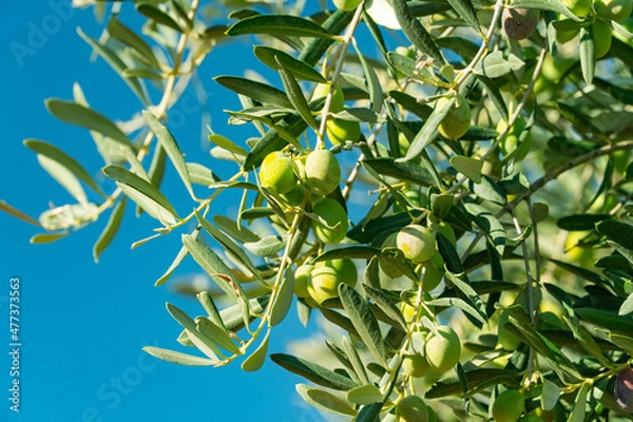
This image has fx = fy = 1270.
What width must the gripper clear to close on the narrow green leaf at (277,26)? 0.010 m
0.04 m: is the green olive at (455,117) wider than that? No
What is the longest measurement of the narrow green leaf at (277,26)? 0.053 m
Estimate the true distance between the unripe olive at (322,172) and the green olive at (455,117). 0.074 m
What would you say the width of the unripe olive at (322,172) is? 0.016 m
